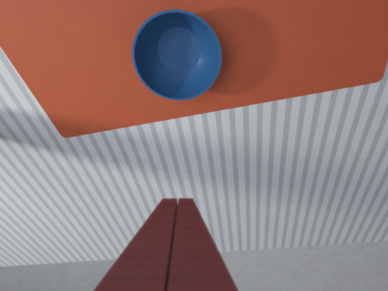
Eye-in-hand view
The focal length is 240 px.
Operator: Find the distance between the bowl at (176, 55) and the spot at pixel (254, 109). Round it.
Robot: 15 cm
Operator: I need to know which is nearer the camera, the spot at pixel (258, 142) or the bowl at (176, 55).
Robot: the bowl at (176, 55)
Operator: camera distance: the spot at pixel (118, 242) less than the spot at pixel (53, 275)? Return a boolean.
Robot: true
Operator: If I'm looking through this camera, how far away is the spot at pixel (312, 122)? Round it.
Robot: 40 cm
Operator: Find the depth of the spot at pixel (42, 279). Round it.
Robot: 217 cm
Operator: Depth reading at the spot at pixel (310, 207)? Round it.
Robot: 54 cm
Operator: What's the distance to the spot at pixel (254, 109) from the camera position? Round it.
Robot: 39 cm
